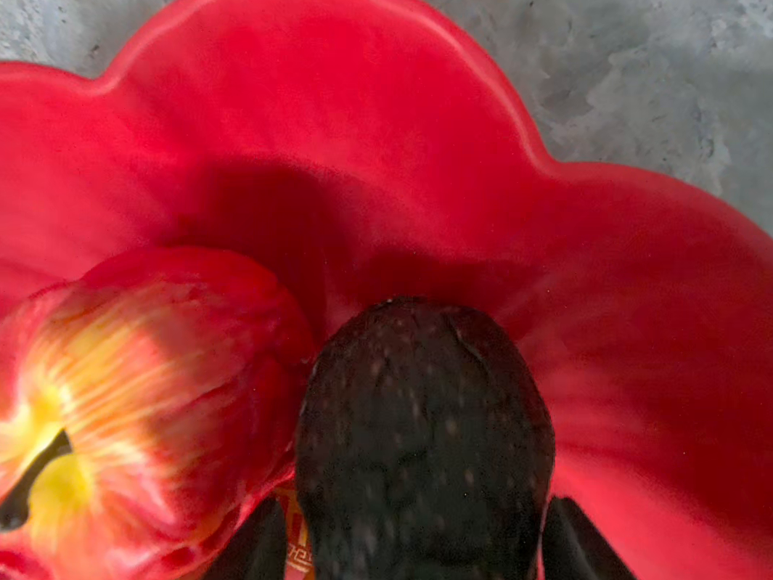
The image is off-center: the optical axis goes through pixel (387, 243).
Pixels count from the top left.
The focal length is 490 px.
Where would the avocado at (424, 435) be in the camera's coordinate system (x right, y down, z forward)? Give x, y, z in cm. 0.2, 3.1, 8.5
